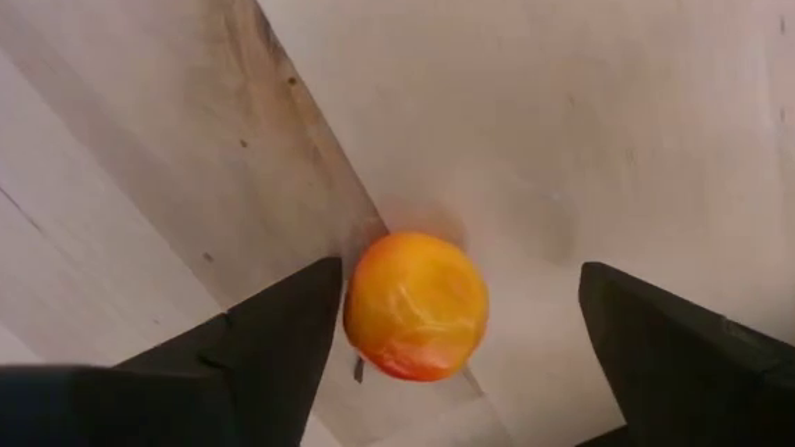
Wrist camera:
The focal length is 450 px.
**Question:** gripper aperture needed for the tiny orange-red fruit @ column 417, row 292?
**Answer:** Edge to edge, the tiny orange-red fruit @ column 417, row 292 spans 3.0 cm.

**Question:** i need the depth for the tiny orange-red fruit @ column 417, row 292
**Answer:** From where the picture was taken, the tiny orange-red fruit @ column 417, row 292 is about 9.1 cm away.

